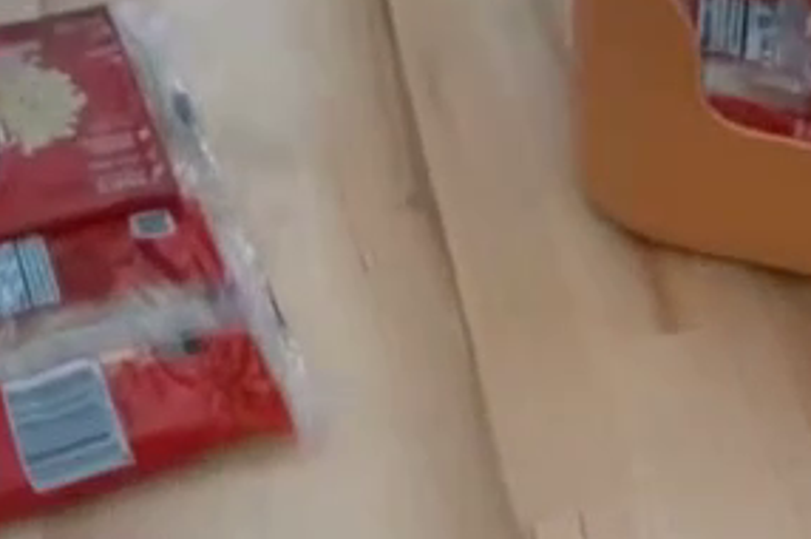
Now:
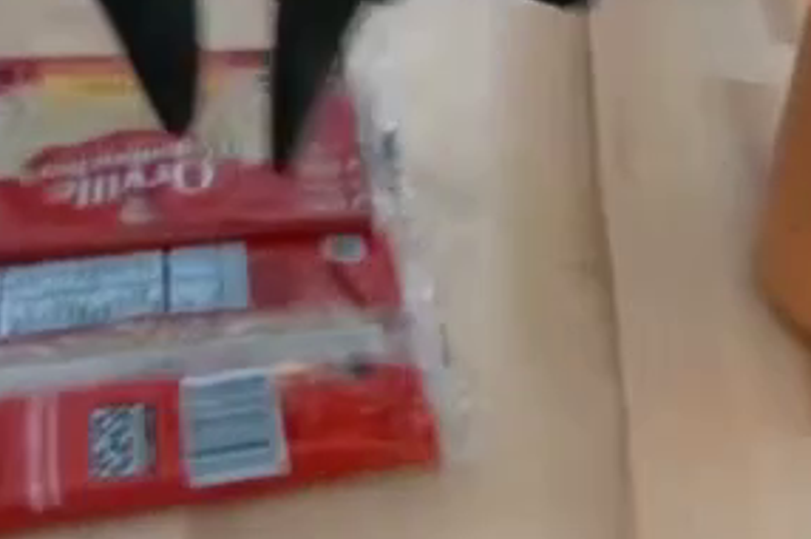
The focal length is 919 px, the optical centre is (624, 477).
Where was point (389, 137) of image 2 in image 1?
[182, 100]
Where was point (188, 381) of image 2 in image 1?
[9, 387]
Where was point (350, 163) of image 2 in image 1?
[142, 133]
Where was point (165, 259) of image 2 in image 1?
out of view
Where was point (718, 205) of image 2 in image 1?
[538, 122]
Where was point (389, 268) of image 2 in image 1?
[205, 236]
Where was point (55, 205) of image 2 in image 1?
out of view
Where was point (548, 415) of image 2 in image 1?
[395, 361]
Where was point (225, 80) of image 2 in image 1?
out of view
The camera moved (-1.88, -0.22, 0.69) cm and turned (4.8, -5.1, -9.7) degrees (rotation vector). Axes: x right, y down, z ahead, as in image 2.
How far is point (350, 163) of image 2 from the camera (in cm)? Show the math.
In image 1: (142, 133)
Lens distortion: small
Corrected for the turn = (142, 133) rotated by (-4.8, 5.1, 9.7) degrees = (307, 165)
Parallax in x = 307 - 350 = -43 px
Pixels from centre = 307 - 624 = -317 px
Depth = (focal length * move right - pixels from centre * move ahead) / parallax = (919 * (-1.88) - (-317) * 0.69) / (-43) = (-1727.72 - (-218.73)) / (-43) = -1508.99 / (-43) = 35.1 cm
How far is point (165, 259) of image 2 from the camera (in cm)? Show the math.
In image 1: out of view, so can't triangulate
Depth by eye: about 31.1 cm
